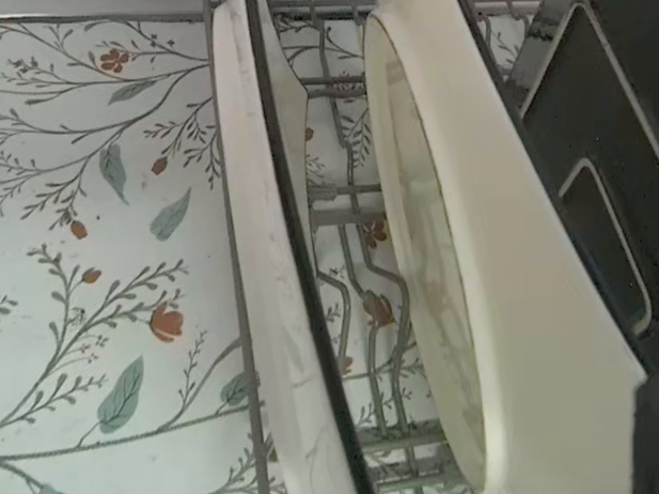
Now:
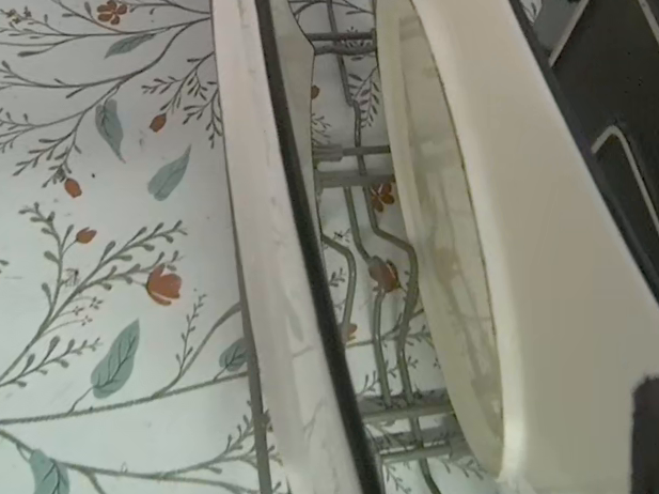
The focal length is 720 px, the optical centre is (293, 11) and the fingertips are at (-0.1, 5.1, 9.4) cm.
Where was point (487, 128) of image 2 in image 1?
[462, 166]
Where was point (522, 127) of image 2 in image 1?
[493, 157]
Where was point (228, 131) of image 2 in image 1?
[228, 171]
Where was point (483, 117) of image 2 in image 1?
[458, 155]
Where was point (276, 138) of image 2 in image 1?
[273, 177]
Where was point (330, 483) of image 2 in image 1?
out of view
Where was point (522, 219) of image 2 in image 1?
[496, 250]
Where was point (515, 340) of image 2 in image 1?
[493, 363]
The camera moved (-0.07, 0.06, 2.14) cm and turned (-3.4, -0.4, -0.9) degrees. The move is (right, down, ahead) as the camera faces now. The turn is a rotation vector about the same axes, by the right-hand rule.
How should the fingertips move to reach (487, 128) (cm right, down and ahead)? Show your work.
In image 1: (462, 166)
Lens distortion: small
Corrected for the turn = (462, 166) rotated by (3.4, 0.4, 0.9) degrees = (463, 125)
Parallax in x = 463 - 487 = -24 px
Pixels from centre = 463 - 293 = 170 px
Depth = (focal length * move right - pixels from centre * move ahead) / parallax = (720 * (-0.07) - 170 * 2.14) / (-24) = (-50.4 - 363.8) / (-24) = -414.2 / (-24) = 17.3 cm
Right of the camera: about 4.7 cm
Down from the camera: about 2.6 cm
Offset = (right, down, depth) - fingertips = (4.7, 2.6, 17.3) - (-0.1, 5.1, 9.4) = (4.8, -2.5, 7.9) cm
Between the fingers? no
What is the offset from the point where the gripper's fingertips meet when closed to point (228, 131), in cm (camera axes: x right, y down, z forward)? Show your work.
In image 1: (228, 171)
Lens distortion: small
Corrected for the turn = (228, 171) rotated by (3.4, 0.4, 0.9) degrees = (232, 126)
Parallax in y = 126 - 131 = -5 px, too small to triangulate
Depth: about 19.0 cm
Right of the camera: about -1.7 cm
Down from the camera: about 2.9 cm
Offset = (right, down, depth) - fingertips = (-1.7, 2.9, 19.0) - (-0.1, 5.1, 9.4) = (-1.6, -2.2, 9.6) cm
Between the fingers? no
